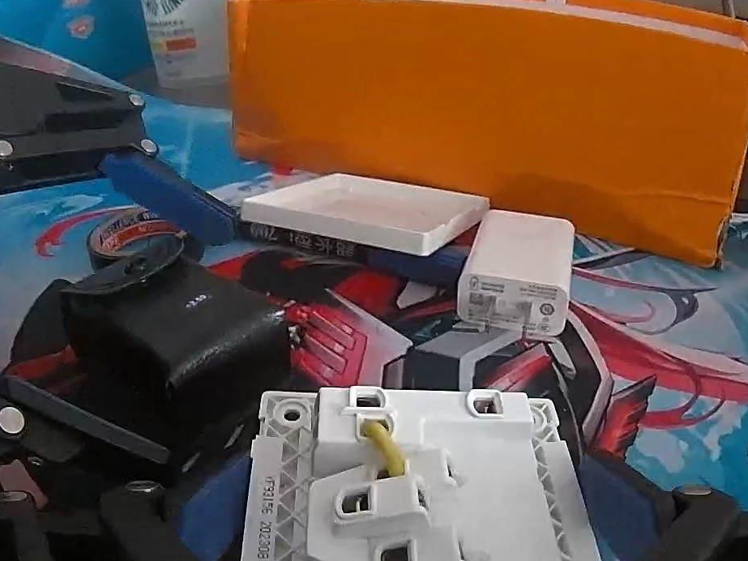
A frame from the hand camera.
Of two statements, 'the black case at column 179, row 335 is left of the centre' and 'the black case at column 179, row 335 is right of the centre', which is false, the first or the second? The second.
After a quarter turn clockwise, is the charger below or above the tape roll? Below.
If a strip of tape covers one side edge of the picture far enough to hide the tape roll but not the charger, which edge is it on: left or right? Left.
